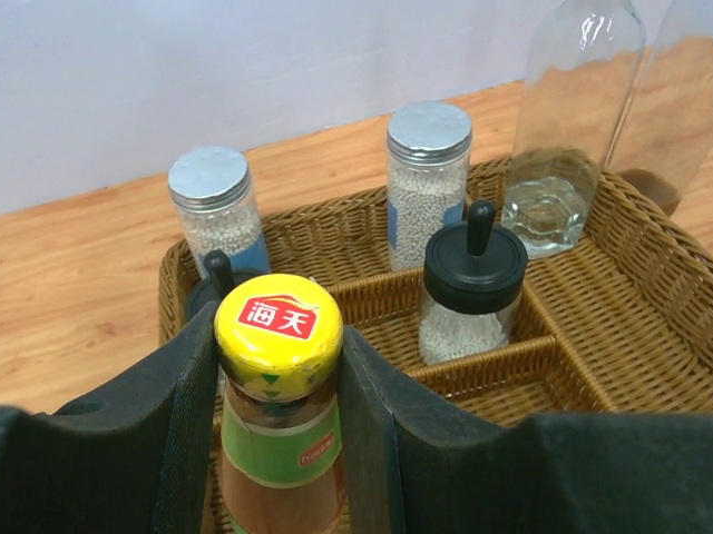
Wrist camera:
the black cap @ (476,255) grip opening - 65 millimetres.
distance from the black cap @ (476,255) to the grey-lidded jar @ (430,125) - 99 millimetres.
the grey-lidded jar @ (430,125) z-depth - 330 millimetres.
